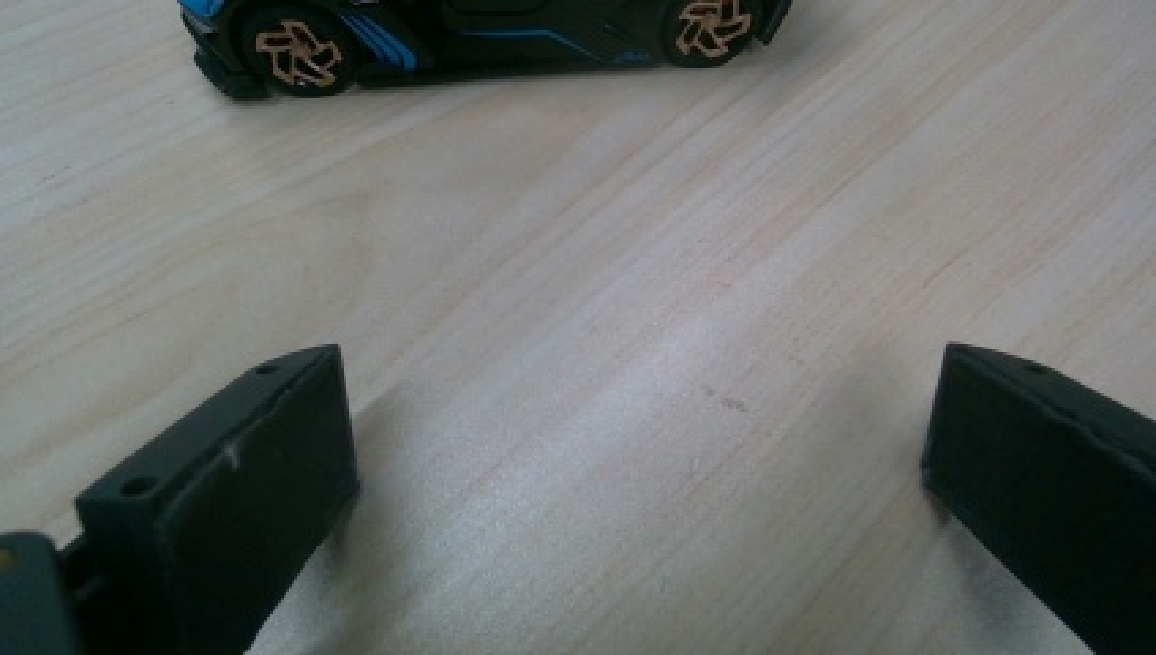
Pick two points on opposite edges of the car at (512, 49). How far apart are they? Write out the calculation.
Actual size ≈ 12.0 cm
Edges: (197, 49), (740, 49)
Size in pixels = 740 − 197 = 543 px
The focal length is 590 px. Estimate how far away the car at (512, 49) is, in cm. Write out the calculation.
Depth = focal length × actual size / size in pixels = 590 × 12.0 / 543 = 13.0 cm
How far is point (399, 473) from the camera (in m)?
0.097
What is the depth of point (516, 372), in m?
0.105
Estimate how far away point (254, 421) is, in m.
0.063
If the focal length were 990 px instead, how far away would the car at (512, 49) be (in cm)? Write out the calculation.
Depth = focal length × actual size / size in pixels = 990 × 12.0 / 543 = 21.9 cm
